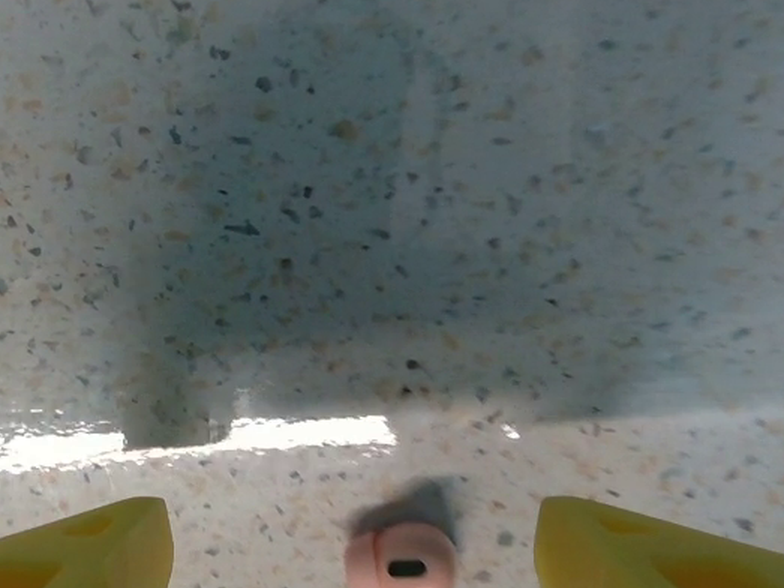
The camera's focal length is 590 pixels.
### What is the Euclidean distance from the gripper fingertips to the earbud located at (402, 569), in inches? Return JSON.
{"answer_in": 0.7}

